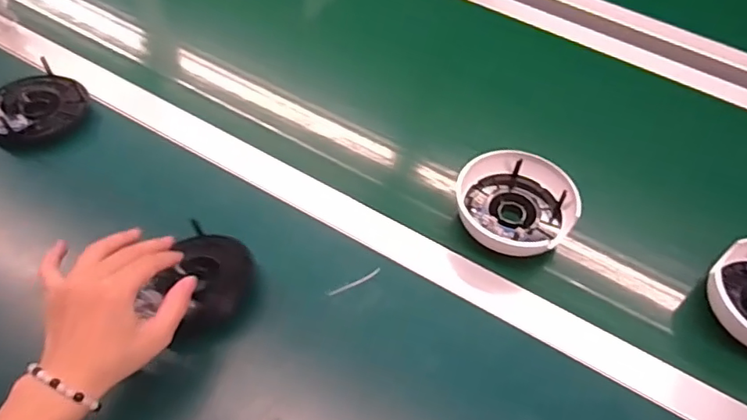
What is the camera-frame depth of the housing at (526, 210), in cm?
51.4
